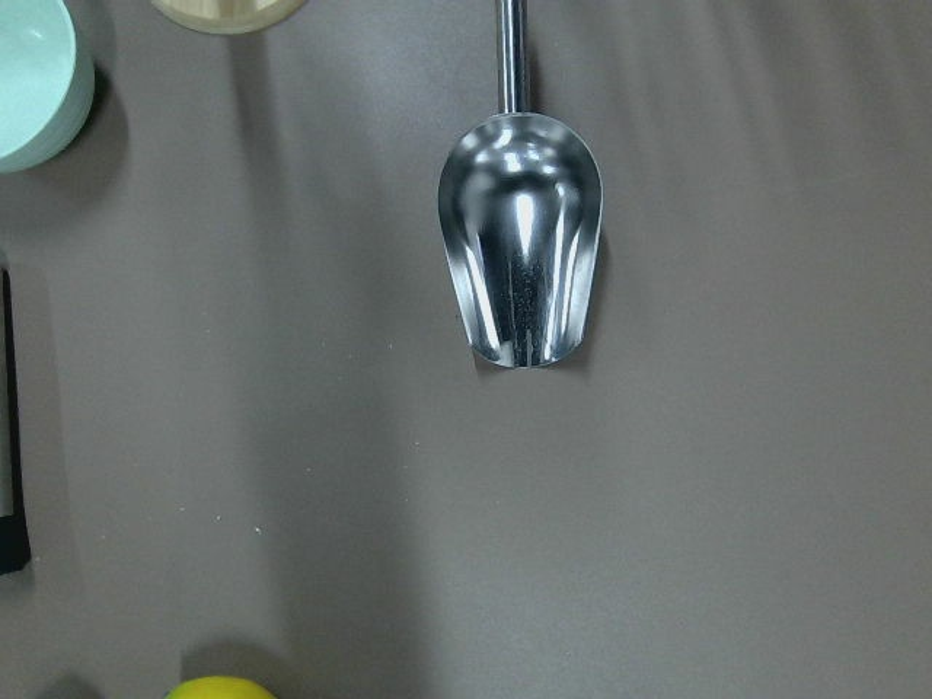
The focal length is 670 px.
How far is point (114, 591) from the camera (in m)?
0.427
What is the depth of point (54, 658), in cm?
42.5
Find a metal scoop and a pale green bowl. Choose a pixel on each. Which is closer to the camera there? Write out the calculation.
Metal scoop: at (519, 181), depth: about 39.5 cm
Pale green bowl: at (47, 66), depth: about 46.2 cm
Depths: 39.5 < 46.2
Closer to the camera: metal scoop
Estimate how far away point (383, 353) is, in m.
0.429
